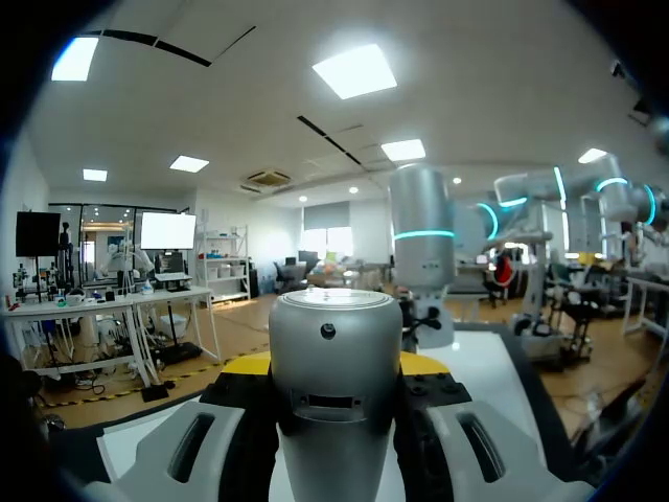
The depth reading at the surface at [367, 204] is 5.4 meters.
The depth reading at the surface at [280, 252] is 6.1 meters.
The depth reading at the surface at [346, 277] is 2.5 meters.
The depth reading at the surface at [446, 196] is 0.3 meters.
